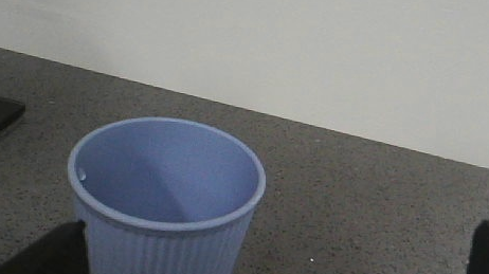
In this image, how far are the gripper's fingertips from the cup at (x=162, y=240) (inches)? Looks like 3.7 inches.
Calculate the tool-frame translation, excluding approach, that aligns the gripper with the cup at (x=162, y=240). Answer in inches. The gripper should go 1.8 inches to the left and 1.6 inches down.
